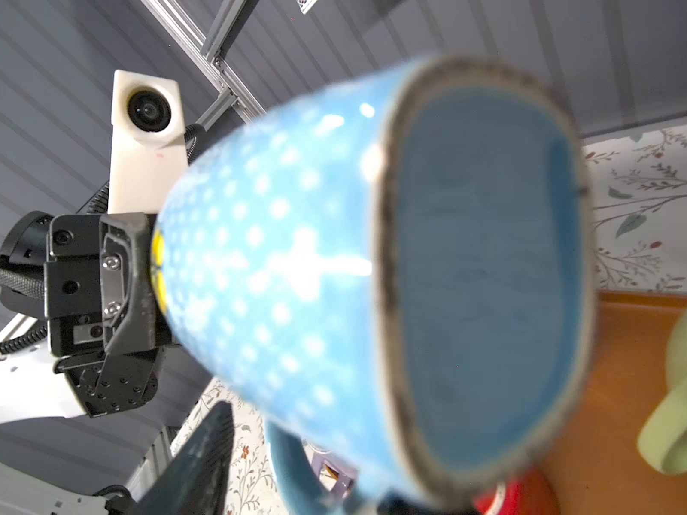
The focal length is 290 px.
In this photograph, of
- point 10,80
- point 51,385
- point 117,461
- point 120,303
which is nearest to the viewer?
point 120,303

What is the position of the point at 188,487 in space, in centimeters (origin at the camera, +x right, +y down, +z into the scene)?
(-3.3, 4.6, 5.8)

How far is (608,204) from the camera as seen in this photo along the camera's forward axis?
371mm

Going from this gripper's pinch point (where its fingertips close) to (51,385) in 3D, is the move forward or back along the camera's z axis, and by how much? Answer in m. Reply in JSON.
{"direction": "forward", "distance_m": 0.099}

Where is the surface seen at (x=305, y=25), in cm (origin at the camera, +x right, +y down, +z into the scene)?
(-7.1, -39.6, 51.6)

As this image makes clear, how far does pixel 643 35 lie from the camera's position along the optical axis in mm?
350

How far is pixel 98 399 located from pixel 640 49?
2.039 feet

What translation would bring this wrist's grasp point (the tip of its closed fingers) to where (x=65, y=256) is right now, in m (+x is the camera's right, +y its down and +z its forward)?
(-0.122, -0.050, 0.027)

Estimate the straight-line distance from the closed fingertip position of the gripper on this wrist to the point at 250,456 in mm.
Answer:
455

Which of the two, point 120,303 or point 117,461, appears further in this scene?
point 117,461

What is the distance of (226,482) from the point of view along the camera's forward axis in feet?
0.28

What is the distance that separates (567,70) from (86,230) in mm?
533

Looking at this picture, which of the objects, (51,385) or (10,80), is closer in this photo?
(51,385)

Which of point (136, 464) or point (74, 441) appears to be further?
point (136, 464)

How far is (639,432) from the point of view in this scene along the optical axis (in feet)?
0.81

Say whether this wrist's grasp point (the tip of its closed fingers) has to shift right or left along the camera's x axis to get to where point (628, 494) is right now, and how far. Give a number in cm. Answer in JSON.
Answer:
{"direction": "right", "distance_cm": 20.8}

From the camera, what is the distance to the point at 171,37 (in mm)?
634

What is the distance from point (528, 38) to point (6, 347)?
627 millimetres

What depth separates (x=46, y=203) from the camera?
0.51 m

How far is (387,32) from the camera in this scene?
1.513 feet

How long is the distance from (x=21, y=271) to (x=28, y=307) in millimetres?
28

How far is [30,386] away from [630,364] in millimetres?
481

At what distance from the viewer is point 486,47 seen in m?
0.42

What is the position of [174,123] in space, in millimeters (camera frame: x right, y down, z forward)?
(-93, -69, 146)

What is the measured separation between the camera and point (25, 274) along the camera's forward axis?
0.16m

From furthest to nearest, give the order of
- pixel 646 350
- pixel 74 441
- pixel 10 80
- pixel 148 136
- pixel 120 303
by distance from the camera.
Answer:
pixel 74 441 → pixel 10 80 → pixel 646 350 → pixel 148 136 → pixel 120 303

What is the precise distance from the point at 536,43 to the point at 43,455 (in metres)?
1.06
